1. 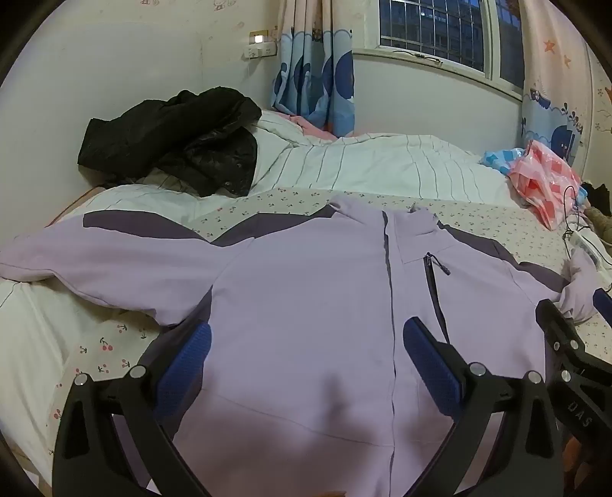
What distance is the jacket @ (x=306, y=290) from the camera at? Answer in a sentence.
The distance from the camera to the jacket @ (x=306, y=290) is 265 millimeters.
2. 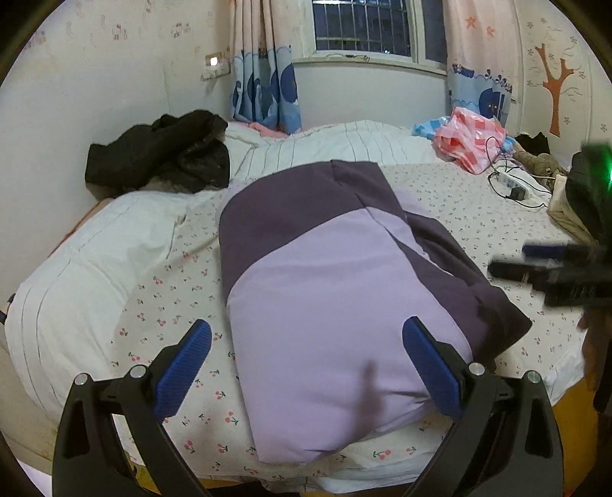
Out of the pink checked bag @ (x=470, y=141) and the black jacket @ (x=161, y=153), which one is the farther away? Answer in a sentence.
Out of the pink checked bag @ (x=470, y=141) and the black jacket @ (x=161, y=153), the one further from the camera is the pink checked bag.
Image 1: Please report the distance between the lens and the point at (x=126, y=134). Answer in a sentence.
The photo places the point at (x=126, y=134) at a depth of 392 millimeters.
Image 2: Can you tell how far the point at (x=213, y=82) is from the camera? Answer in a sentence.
In camera coordinates, the point at (x=213, y=82) has a depth of 924 millimeters.
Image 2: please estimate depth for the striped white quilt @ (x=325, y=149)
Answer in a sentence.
Measured from the camera, the striped white quilt @ (x=325, y=149) is 864 millimeters away.
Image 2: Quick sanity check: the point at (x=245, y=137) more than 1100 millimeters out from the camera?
No
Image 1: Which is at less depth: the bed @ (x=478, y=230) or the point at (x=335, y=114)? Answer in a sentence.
Of the bed @ (x=478, y=230) and the point at (x=335, y=114), the one in front from the camera's view is the bed @ (x=478, y=230).
